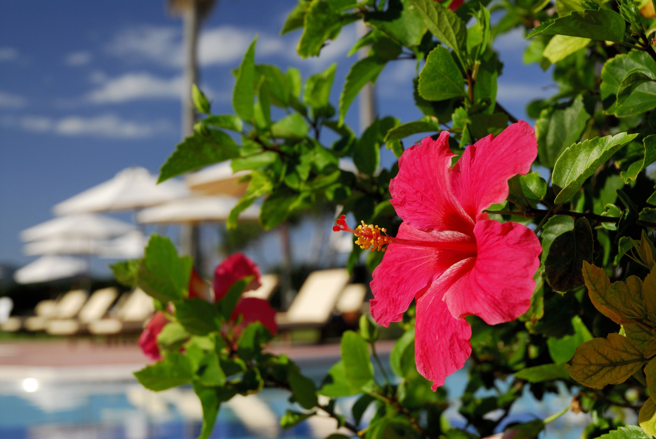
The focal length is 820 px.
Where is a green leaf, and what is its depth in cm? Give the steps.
Location: (586, 25)
Endpoints: (533, 29), (625, 25)
Apparent size = sqrt((625 - 533)^2 + (29 - 25)^2) = 92 px
Physical size: about 4.8 cm
Depth = focal length * physical size / apparent size = 820 * 4.8 / 92 = 42.8 cm
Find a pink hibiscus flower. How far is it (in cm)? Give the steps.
Location: (452, 245)
Endpoints: (433, 389), (478, 141)
Apparent size = sqrt((478 - 433)^2 + (389 - 141)^2) = 252 px
Physical size: about 13.0 cm
Depth = focal length * physical size / apparent size = 820 * 13.0 / 252 = 42.3 cm
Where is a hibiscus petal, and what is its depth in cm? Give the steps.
Location: (439, 338)
Endpoints: (433, 287), (443, 383)
Apparent size = sqrt((443 - 433)^2 + (383 - 287)^2) = 97 px
Physical size: about 4.9 cm
Depth = focal length * physical size / apparent size = 820 * 4.9 / 97 = 41.4 cm
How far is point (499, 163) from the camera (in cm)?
41.3
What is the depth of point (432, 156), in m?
0.421
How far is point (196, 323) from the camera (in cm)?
46.7
